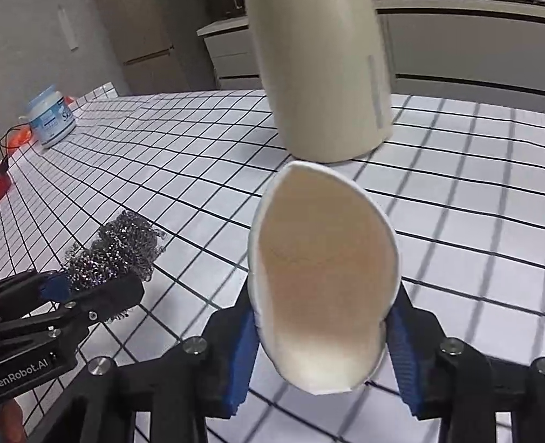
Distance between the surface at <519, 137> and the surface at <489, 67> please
1.189m.
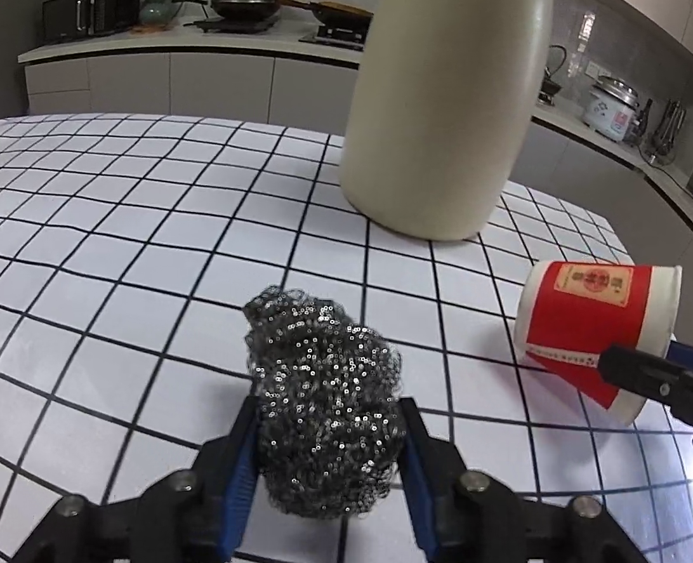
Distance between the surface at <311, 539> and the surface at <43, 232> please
0.247m.
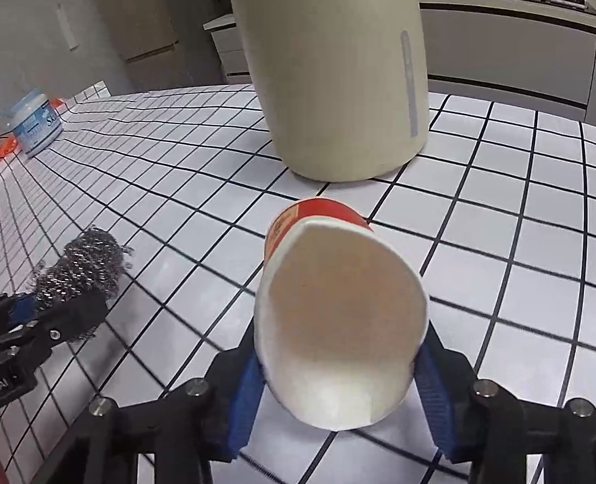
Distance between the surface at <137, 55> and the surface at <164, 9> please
0.568m.
